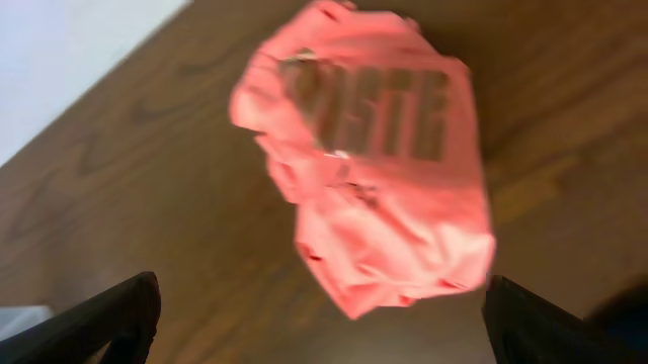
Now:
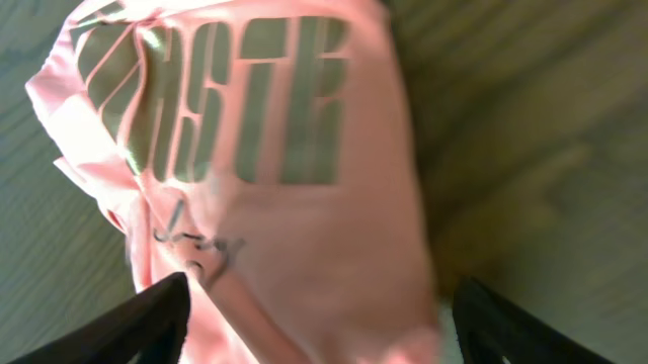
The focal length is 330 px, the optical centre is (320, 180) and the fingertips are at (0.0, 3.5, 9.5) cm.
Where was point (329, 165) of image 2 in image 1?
[438, 151]
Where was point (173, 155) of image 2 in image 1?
[342, 139]
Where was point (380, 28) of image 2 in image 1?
[466, 80]
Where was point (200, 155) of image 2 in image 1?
[361, 140]
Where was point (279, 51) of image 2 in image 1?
[409, 87]
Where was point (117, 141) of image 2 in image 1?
[308, 129]
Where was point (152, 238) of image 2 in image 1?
[322, 185]
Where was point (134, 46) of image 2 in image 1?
[320, 75]
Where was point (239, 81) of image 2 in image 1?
[384, 101]
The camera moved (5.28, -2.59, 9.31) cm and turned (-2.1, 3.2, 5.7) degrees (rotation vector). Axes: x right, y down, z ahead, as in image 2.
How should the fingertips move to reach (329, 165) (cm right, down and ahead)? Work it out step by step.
Same point in image 1: (438, 151)
Lens distortion: small
With the camera's turn undone = (438, 151) rotated by (2.1, -3.2, -5.7) degrees = (414, 129)
Parallax in x = 414 - 329 = 85 px
Pixels from centre = 414 - 320 = 94 px
Depth = (focal length * move right - pixels from centre * move ahead) / parallax = (330 * 5.28 - 94 * 9.31) / 85 = (1742.4 - 875.14) / 85 = 867.26 / 85 = 10.2 cm
Right of the camera = (x - centre x) * depth / focal length = (329 - 320) * 10.2 / 330 = 0.3 cm
Down from the camera = (y - centre y) * depth / focal length = (165 - 180) * 10.2 / 330 = -0.5 cm
From the fingertips = (right, down, depth) - fingertips = (0.3, -0.5, 10.2) - (0.0, 3.5, 9.5) = (0.3, -4.0, 0.7) cm
Between the fingers? no
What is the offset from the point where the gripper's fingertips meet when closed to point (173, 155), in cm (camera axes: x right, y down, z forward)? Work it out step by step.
Same point in image 1: (342, 139)
Lens distortion: small
With the camera's turn undone = (342, 139) rotated by (2.1, -3.2, -5.7) degrees = (319, 126)
Parallax in x = 319 - 173 = 146 px
Pixels from centre = 319 - 320 = -1 px
Depth = (focal length * move right - pixels from centre * move ahead) / parallax = (330 * 5.28 - (-1) * 9.31) / 146 = (1742.4 - (-9.31)) / 146 = 1751.71 / 146 = 12.0 cm
Right of the camera = (x - centre x) * depth / focal length = (173 - 320) * 12.0 / 330 = -5.3 cm
Down from the camera = (y - centre y) * depth / focal length = (155 - 180) * 12.0 / 330 = -0.9 cm
From the fingertips = (right, down, depth) - fingertips = (-5.3, -0.9, 12.0) - (0.0, 3.5, 9.5) = (-5.3, -4.4, 2.5) cm
Between the fingers? no
